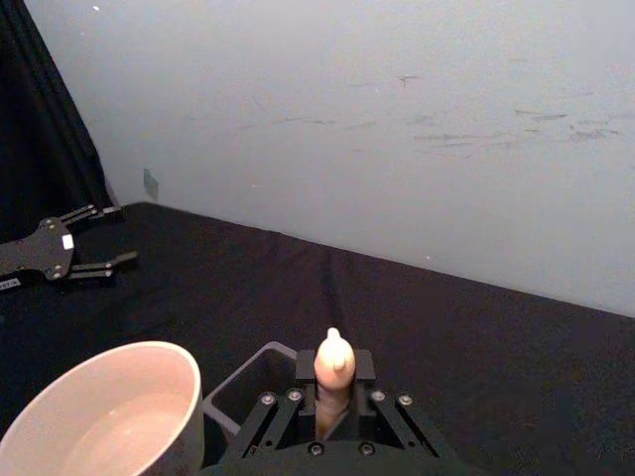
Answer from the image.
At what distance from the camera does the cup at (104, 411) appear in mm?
approximately 316 millimetres
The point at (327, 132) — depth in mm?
approximately 473 millimetres
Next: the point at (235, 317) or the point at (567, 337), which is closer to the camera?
the point at (567, 337)
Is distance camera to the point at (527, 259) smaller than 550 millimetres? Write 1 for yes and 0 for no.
1
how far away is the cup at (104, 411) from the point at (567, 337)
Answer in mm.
approximately 397 millimetres
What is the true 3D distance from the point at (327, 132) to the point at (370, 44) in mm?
approximately 114 millimetres
